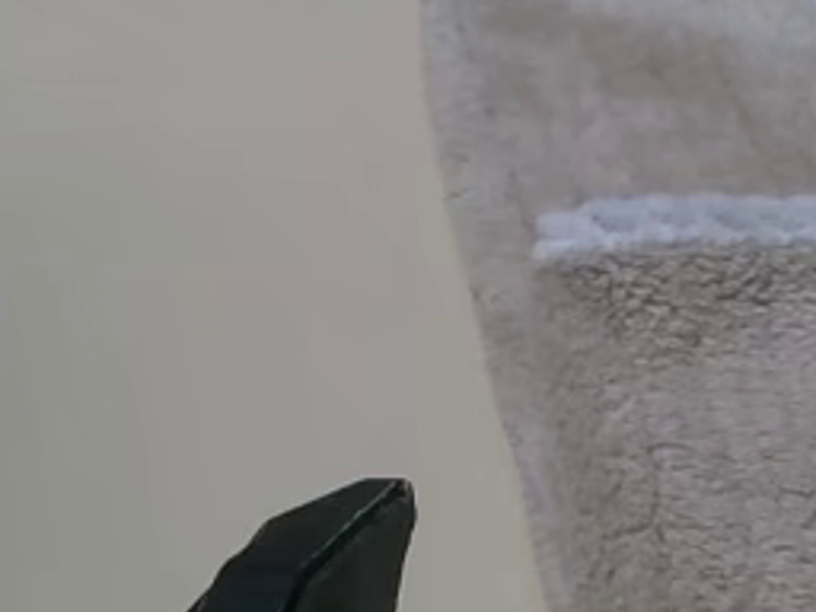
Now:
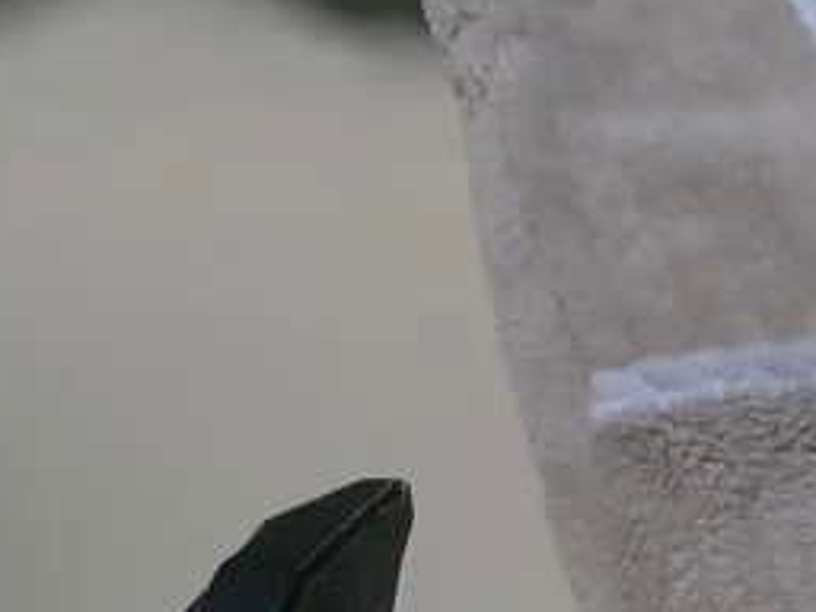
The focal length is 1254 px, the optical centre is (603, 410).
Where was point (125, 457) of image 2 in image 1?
[59, 275]
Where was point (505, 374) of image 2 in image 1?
[454, 224]
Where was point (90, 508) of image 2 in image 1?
[19, 319]
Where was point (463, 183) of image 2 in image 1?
[427, 51]
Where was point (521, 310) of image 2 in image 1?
[475, 167]
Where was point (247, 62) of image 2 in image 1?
out of view
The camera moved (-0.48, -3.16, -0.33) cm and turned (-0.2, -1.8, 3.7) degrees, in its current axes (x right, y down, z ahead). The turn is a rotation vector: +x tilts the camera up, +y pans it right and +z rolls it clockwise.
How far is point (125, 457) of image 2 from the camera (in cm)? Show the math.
In image 1: (59, 275)
Lens distortion: small
Without the rotation = (59, 275) rotated by (0.2, 1.8, -3.7) degrees = (97, 306)
Parallax in y = 306 − 457 = -151 px
Pixels from centre = 306 − 410 = -104 px
Depth = (focal length × move down − pixels from centre × move ahead) ÷ parallax = (1254 × (-3.16) − (-104) × (-0.33)) ÷ (-151) = (-3962.64 − 34.32) ÷ (-151) = -3996.96 ÷ (-151) = 26.5 cm
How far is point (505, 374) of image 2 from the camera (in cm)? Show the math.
In image 1: (454, 224)
Lens distortion: small
Without the rotation = (454, 224) rotated by (0.2, 1.8, -3.7) degrees = (482, 229)
Parallax in y = 229 − 374 = -145 px
Pixels from centre = 229 − 410 = -181 px
Depth = (focal length × move down − pixels from centre × move ahead) ÷ parallax = (1254 × (-3.16) − (-181) × (-0.33)) ÷ (-145) = (-3962.64 − 59.73) ÷ (-145) = -4022.37 ÷ (-145) = 27.7 cm
